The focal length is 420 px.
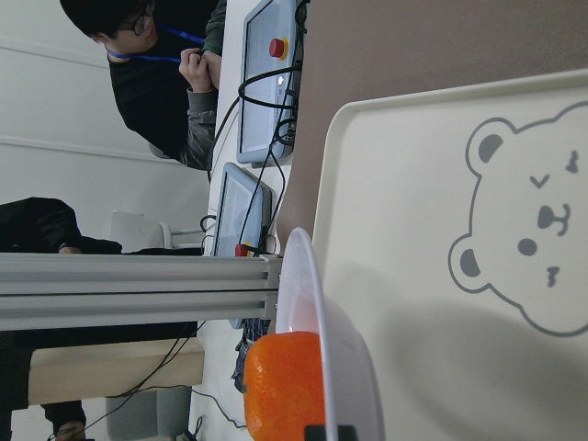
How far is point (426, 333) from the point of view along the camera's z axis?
0.940ft

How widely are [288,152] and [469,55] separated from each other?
0.46 metres

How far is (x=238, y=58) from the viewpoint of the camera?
1.00 m

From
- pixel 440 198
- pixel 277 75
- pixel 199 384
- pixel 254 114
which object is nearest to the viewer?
pixel 440 198

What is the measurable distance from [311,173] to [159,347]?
87.0cm

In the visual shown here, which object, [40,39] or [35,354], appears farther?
[40,39]

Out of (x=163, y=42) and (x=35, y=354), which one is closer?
(x=35, y=354)

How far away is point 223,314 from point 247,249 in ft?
1.08

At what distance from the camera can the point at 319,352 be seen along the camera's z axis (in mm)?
198

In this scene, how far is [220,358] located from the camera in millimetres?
1007

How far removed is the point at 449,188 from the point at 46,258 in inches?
13.19

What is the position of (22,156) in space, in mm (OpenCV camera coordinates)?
(-1346, -309, 2093)

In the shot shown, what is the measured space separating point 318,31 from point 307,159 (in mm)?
135

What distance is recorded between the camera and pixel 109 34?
124.5 centimetres

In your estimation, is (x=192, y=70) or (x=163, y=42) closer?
(x=192, y=70)

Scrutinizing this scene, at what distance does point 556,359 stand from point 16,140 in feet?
8.00

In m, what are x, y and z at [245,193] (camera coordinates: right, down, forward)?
(-0.096, -0.050, 0.823)

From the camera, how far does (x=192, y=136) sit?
4.346 feet

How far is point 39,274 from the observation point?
363 mm

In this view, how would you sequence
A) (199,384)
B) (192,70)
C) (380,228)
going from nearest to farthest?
(380,228) < (199,384) < (192,70)

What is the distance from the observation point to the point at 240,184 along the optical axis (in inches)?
33.57

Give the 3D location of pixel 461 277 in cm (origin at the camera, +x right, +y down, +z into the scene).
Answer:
(10.3, 3.6, 26.3)

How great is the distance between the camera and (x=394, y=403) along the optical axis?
310 mm
